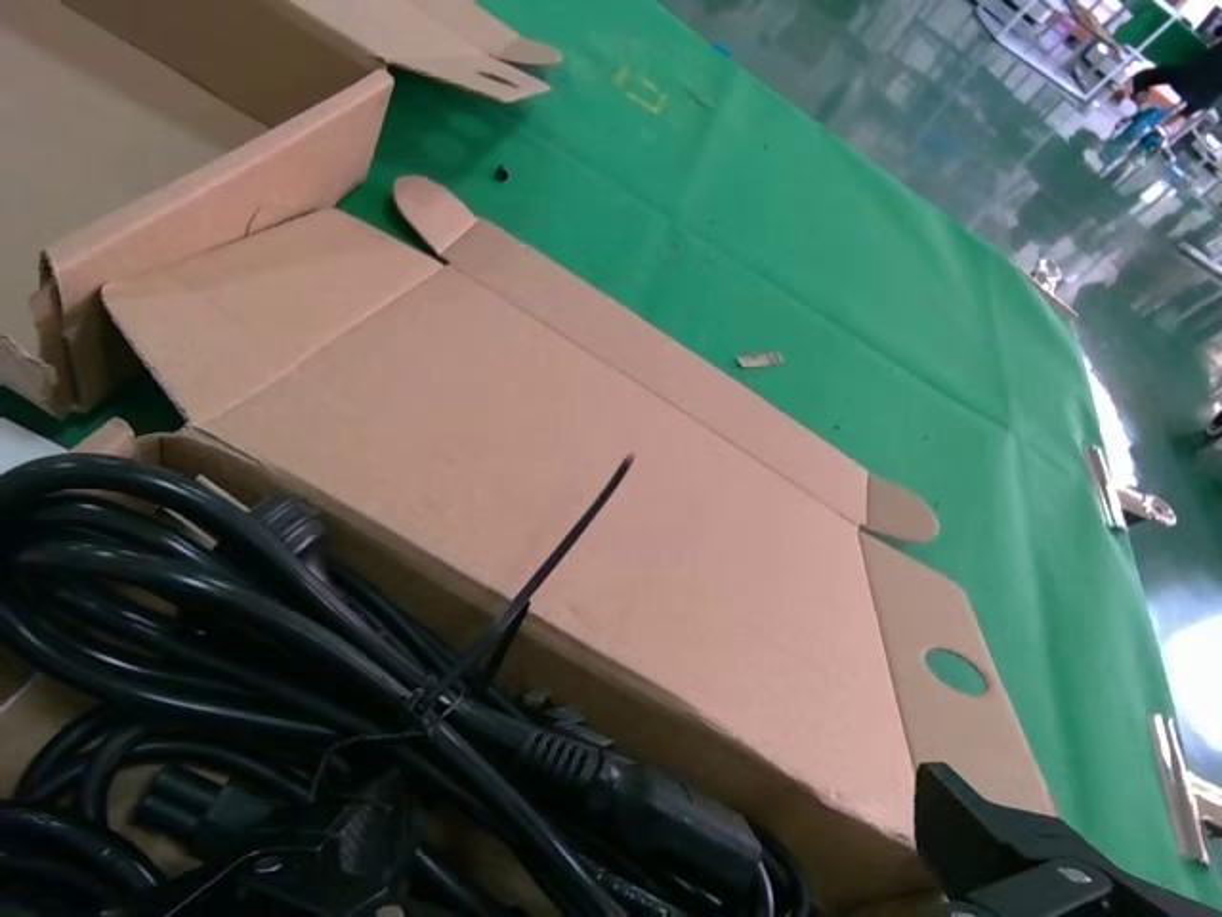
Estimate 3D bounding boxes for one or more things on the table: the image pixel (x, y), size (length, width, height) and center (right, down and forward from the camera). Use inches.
- open brown cardboard box: [737, 618], [12.8, 8.4, 2.1], [0.7, 0.3, 11.2] in

